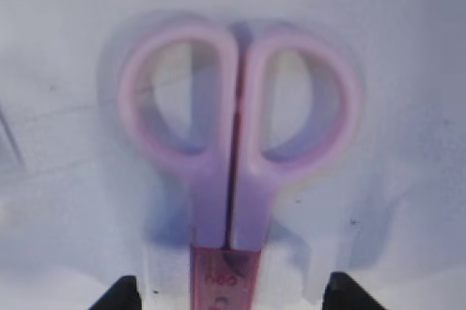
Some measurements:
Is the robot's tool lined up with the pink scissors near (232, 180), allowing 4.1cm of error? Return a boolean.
True
